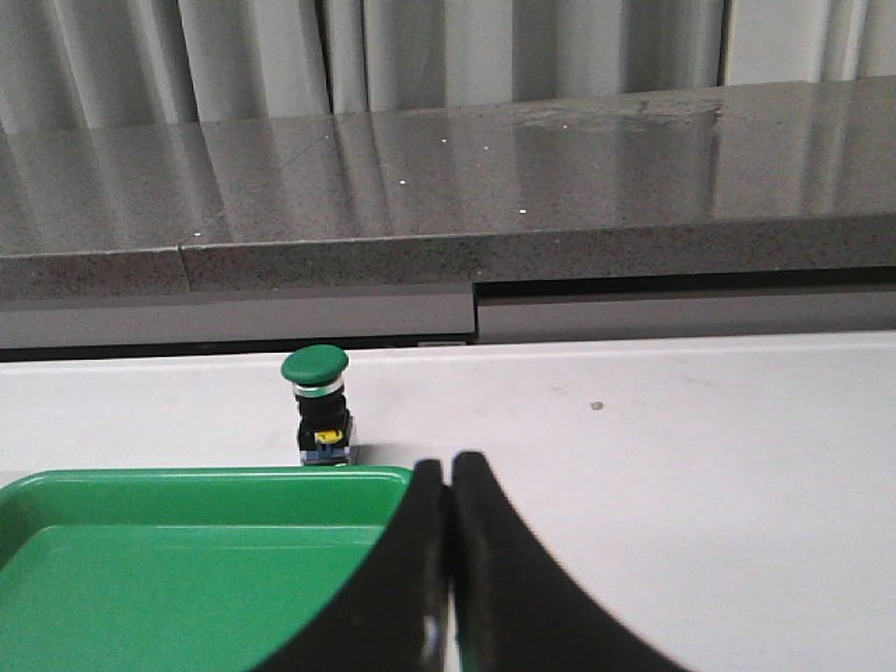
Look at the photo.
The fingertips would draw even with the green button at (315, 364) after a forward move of 258 mm.
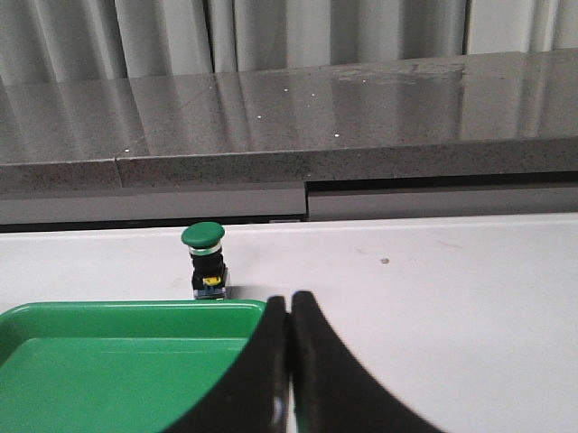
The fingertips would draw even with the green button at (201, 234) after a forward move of 259 mm.
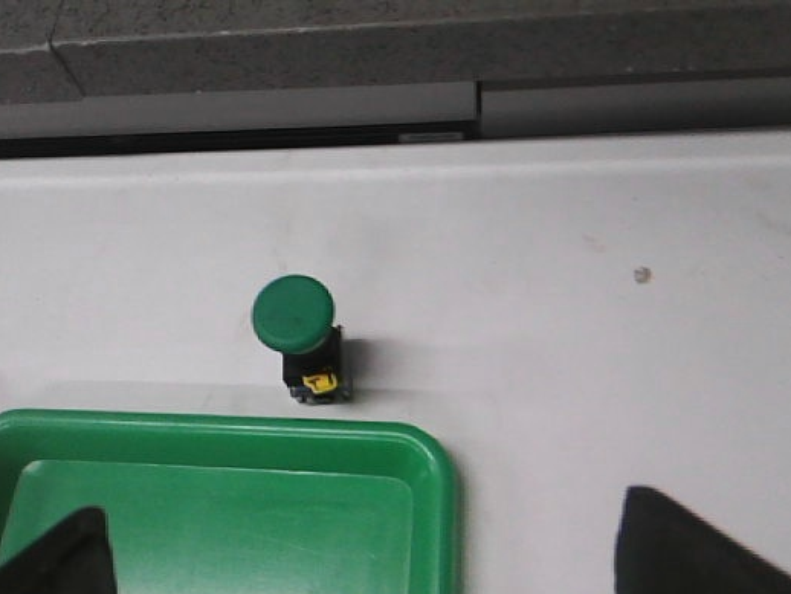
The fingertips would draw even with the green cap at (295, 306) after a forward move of 224 mm.
